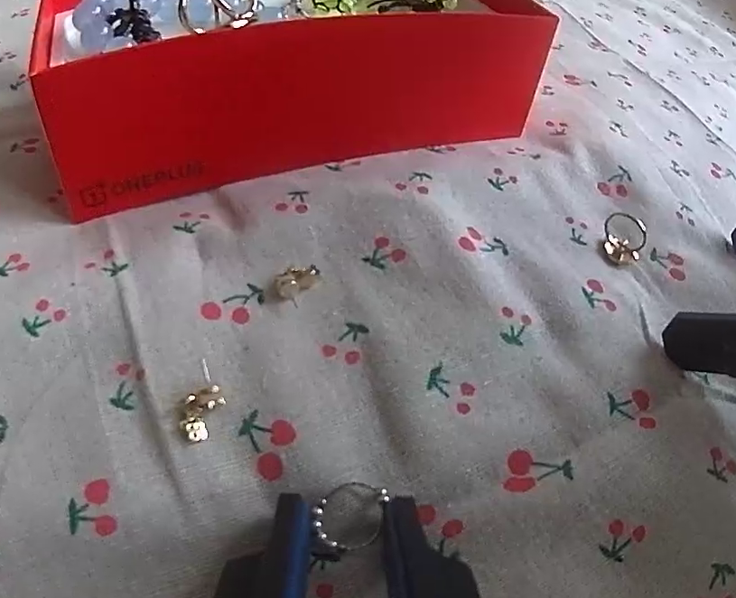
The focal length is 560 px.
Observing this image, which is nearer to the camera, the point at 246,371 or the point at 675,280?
the point at 246,371

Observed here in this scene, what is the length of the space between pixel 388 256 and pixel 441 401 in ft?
0.162

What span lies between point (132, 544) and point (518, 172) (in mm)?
175

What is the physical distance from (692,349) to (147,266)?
0.159 metres

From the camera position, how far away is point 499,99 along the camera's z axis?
0.202 metres

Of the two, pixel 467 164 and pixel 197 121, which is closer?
pixel 197 121

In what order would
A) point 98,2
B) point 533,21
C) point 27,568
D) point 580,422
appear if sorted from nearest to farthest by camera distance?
point 27,568 < point 580,422 < point 98,2 < point 533,21

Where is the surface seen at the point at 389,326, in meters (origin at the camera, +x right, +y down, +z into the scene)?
(0.006, 0.007, 0.150)

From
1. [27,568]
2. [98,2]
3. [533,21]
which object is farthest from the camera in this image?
[533,21]

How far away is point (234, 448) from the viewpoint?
12.0cm

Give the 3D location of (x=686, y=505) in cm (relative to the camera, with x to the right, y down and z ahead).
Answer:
(8.2, 4.9, 11.7)

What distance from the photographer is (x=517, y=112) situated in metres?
0.211

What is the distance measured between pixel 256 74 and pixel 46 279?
0.281 ft

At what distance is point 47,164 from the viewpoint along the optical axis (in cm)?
17.6

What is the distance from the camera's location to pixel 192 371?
0.433 feet

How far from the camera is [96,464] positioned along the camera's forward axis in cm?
11.2

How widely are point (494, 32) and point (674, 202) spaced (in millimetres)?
101

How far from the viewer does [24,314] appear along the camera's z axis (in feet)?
0.436

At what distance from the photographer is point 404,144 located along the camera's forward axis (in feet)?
0.658

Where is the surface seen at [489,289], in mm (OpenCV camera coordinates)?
(36, -3, 162)

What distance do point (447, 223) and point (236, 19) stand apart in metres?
0.102

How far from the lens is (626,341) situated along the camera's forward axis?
15.4cm
